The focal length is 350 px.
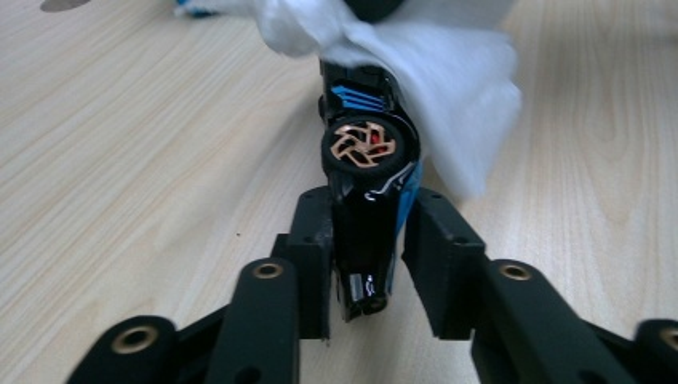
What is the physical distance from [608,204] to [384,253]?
12.7 cm

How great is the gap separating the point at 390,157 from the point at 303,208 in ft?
0.090

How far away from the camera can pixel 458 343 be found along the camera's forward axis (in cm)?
12.0

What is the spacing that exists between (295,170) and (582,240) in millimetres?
129

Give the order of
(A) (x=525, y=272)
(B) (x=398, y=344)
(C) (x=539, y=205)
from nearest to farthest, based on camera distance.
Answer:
(A) (x=525, y=272)
(B) (x=398, y=344)
(C) (x=539, y=205)

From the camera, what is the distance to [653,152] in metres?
0.164

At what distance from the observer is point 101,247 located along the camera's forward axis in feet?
0.509

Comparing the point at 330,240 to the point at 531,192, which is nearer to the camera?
the point at 330,240

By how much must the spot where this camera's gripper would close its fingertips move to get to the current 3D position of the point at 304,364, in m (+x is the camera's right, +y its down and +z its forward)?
(-0.022, 0.052, 0.006)

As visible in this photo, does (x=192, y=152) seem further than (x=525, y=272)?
Yes

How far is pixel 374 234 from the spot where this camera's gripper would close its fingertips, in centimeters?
3.6

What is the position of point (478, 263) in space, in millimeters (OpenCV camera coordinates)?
(29, 15, 72)

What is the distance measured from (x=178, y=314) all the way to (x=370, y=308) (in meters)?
0.086

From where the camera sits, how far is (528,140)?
0.175 metres

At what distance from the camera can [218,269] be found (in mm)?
144

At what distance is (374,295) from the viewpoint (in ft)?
0.276

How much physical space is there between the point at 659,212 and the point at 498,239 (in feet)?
0.230

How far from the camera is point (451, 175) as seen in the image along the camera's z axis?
0.421 ft

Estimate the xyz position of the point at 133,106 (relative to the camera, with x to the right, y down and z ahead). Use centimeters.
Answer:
(-13.0, -5.4, 21.8)

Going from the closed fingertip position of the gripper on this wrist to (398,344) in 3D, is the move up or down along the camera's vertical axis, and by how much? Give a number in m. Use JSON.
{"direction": "down", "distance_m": 0.046}

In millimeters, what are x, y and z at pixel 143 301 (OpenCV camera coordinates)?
(-78, 44, 138)

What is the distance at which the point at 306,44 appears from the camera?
0.304 feet

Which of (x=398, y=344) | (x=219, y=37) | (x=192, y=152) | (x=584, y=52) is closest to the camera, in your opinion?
(x=398, y=344)

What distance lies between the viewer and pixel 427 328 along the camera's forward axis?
0.124 metres

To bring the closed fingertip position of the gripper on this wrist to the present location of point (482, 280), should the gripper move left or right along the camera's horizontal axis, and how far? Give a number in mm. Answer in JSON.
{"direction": "right", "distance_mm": 19}

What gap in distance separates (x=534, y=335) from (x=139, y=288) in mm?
144

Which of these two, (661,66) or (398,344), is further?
(661,66)
